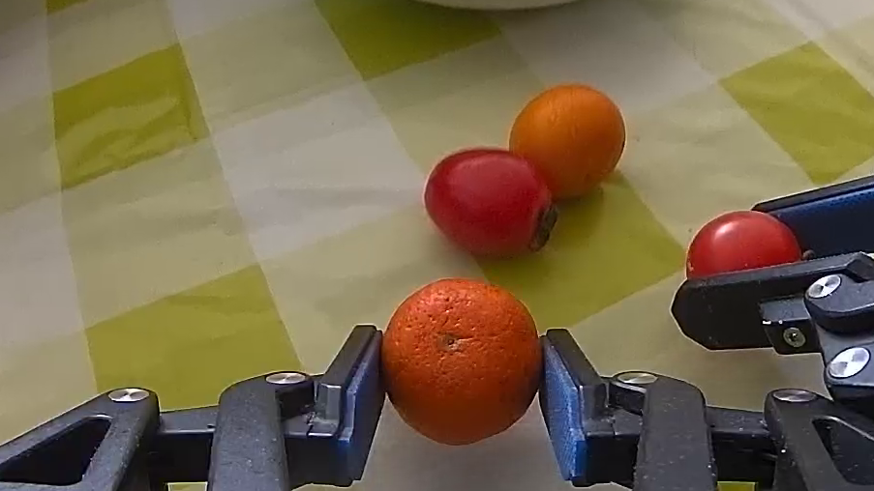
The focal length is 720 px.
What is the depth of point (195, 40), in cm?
26.3
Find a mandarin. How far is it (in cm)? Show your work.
Position in the image: (462, 361)
Opposite edges: (461, 277), (461, 445)
Size in the image = 445 − 277 = 168 px
Actual size ≈ 3.4 cm
Depth = focal length × actual size / size in the image = 720 × 3.4 / 168 = 14.6 cm
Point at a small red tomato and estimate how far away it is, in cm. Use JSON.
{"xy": [738, 243], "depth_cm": 16.1}
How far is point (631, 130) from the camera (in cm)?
23.4
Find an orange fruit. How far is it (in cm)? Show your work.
Position in the image: (568, 141)
Opposite edges: (535, 97), (608, 178)
Size in the image = √((608 − 535)² + (178 − 97)²) = 109 px
Actual size ≈ 3.2 cm
Depth = focal length × actual size / size in the image = 720 × 3.2 / 109 = 21.1 cm
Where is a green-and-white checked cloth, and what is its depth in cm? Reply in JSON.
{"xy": [160, 127], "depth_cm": 23.4}
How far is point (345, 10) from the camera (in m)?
0.275
